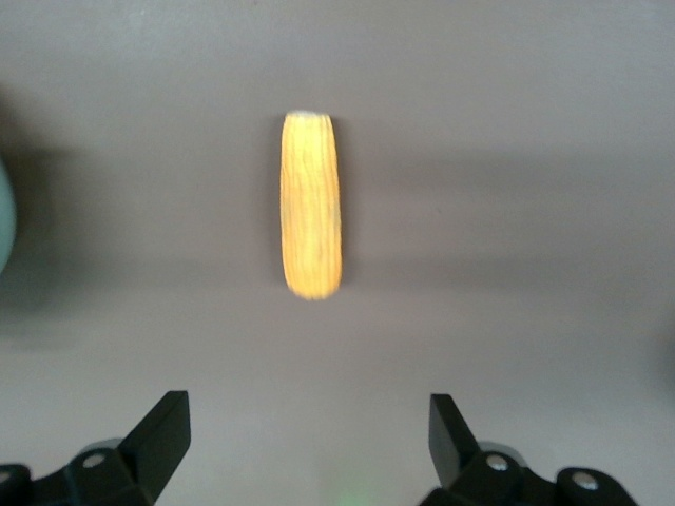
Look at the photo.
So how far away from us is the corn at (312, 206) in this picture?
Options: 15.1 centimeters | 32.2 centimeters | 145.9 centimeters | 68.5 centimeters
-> 32.2 centimeters
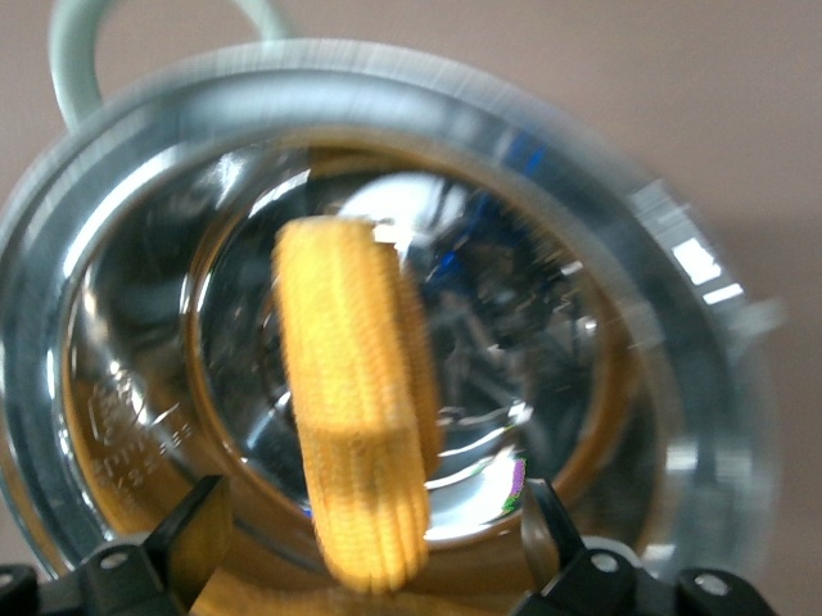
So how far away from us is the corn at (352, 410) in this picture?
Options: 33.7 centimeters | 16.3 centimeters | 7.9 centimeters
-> 16.3 centimeters
